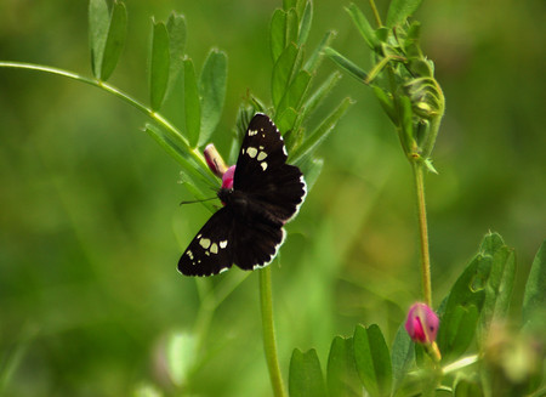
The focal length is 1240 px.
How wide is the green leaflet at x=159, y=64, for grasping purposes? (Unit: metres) Approximately 0.004 m.
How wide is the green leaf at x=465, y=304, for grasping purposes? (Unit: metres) Approximately 0.006 m.
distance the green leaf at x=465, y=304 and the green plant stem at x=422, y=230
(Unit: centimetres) Approximately 1.4 cm.
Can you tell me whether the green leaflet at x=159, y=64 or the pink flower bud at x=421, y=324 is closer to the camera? The pink flower bud.
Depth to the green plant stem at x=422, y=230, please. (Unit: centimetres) Approximately 21.1 cm.
